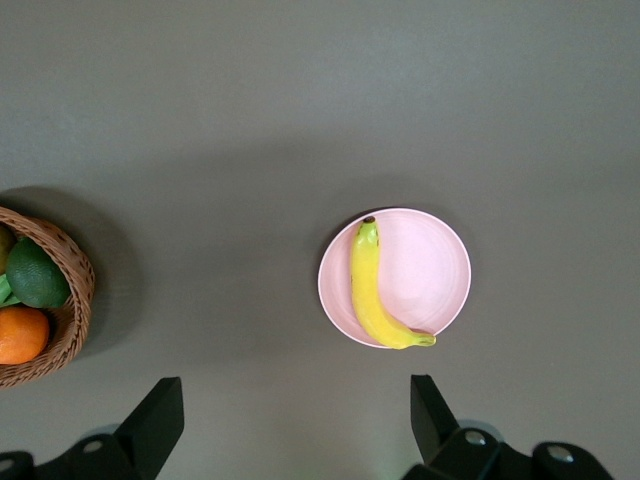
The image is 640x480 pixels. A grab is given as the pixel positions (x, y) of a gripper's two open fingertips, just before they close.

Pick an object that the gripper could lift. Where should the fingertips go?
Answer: [[320, 306], [382, 283]]

